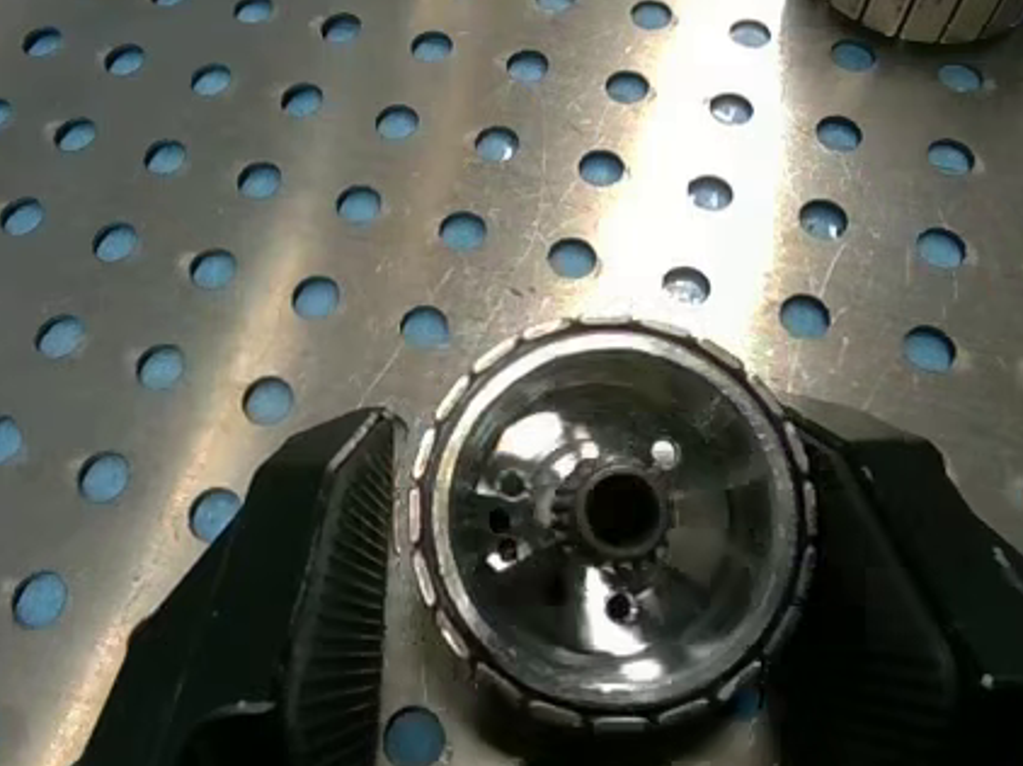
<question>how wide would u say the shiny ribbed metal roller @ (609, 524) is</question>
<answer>Around 1.5 in</answer>
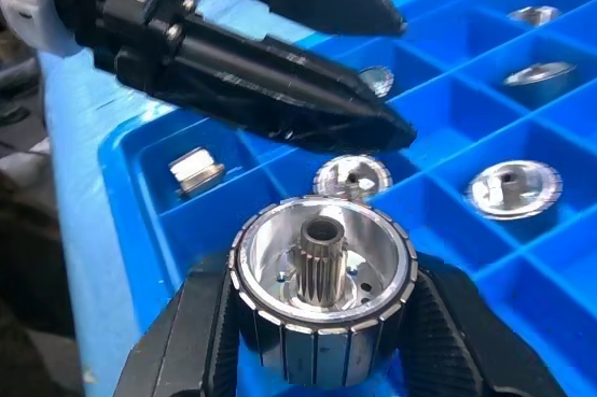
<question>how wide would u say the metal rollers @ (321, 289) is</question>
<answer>Around 1.3 in</answer>
